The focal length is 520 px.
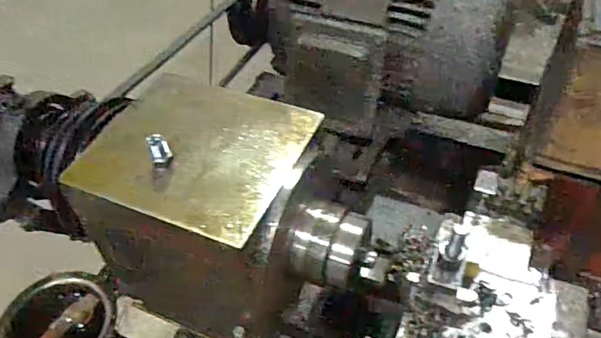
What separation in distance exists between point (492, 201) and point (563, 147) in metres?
0.092

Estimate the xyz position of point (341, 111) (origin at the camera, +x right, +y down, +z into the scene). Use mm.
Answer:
(52, -72, 655)

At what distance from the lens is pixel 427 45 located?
0.625 meters

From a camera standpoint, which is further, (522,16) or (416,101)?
(522,16)

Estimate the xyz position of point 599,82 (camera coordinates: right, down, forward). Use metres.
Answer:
(0.278, -0.081, 0.491)

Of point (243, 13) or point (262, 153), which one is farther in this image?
point (243, 13)

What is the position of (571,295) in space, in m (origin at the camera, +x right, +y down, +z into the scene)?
(0.257, 0.120, 0.493)

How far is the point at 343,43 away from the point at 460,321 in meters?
0.352

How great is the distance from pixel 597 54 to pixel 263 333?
403 millimetres

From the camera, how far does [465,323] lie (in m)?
0.422

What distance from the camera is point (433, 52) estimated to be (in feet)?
2.057

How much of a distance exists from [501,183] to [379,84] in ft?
0.629

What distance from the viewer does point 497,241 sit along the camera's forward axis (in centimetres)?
52.4

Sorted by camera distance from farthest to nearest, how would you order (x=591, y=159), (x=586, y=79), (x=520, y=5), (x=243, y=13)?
(x=520, y=5), (x=243, y=13), (x=591, y=159), (x=586, y=79)

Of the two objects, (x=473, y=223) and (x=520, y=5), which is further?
(x=520, y=5)

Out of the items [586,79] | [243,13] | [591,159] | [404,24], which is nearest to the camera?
[586,79]

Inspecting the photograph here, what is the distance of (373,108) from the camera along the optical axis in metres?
0.656

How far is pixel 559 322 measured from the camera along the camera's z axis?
0.484 m

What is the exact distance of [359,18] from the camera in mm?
650

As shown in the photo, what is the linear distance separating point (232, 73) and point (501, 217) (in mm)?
424

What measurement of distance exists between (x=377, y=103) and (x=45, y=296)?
0.464 m

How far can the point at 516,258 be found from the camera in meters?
0.515

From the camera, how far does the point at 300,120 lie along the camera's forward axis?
0.453 m
